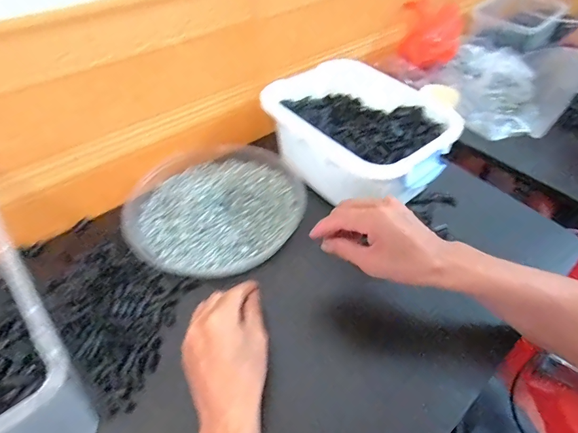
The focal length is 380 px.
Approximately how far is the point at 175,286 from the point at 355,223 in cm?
23.8

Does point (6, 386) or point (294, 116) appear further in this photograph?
point (294, 116)

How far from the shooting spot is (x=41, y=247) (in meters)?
0.518

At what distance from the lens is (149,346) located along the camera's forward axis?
42.2 centimetres

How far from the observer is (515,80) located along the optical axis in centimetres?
69.8

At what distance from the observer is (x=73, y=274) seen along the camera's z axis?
0.485 m

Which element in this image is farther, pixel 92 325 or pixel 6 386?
pixel 92 325

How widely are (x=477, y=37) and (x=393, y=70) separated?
0.830 ft

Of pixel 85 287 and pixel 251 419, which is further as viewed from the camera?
pixel 85 287

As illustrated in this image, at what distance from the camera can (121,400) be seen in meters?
0.389

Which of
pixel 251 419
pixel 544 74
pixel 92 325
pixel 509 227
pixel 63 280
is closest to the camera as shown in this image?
pixel 251 419

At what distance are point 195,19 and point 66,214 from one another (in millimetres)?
310

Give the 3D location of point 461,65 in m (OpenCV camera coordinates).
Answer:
(0.369, -0.325, 0.770)

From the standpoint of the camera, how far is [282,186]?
0.557 meters

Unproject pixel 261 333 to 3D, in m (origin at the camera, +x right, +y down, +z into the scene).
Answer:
(-0.026, 0.118, 0.382)

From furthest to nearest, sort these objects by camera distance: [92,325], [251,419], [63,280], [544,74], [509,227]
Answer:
[544,74] > [509,227] > [63,280] > [92,325] > [251,419]

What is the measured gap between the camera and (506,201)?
0.550 m

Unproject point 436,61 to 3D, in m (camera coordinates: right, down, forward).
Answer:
(0.310, -0.325, 0.760)

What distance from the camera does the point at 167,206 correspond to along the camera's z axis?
557mm

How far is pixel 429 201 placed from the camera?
0.561 m

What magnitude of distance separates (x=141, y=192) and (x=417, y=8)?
0.605m

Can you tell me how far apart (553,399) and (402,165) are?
21.55 inches

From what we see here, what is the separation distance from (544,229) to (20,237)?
71.4cm
